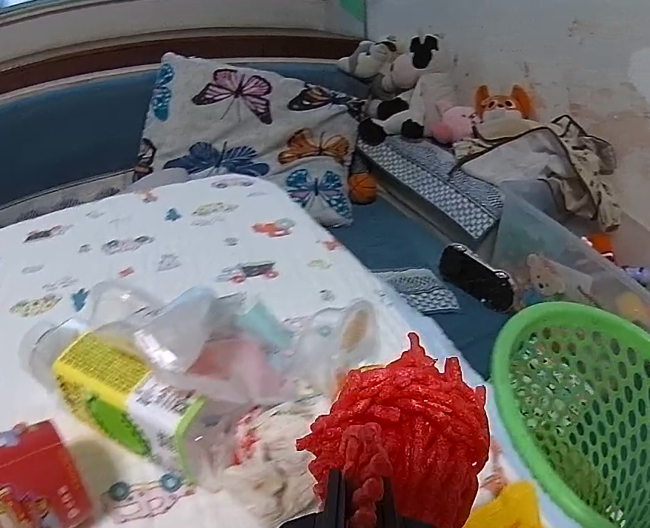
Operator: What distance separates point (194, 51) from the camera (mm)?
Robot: It's 1359mm away.
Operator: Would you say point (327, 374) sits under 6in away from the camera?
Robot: No.
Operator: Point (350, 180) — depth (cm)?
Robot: It's about 127.8cm away.
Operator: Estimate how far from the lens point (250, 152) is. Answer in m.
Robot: 1.145m.
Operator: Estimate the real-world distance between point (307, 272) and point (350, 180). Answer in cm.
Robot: ~89.9cm
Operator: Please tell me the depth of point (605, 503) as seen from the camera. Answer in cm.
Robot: About 41.1cm.
